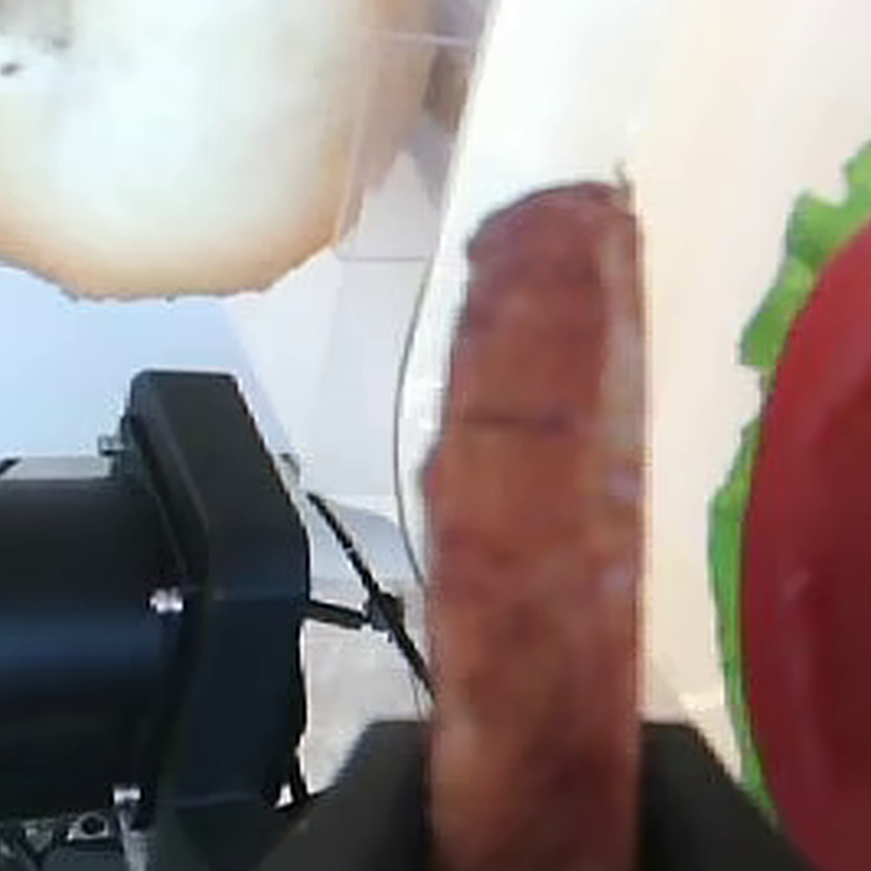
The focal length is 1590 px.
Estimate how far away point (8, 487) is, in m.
0.441
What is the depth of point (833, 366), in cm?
15.3
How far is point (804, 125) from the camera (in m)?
0.203
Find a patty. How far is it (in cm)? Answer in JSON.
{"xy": [530, 517], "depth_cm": 9.2}
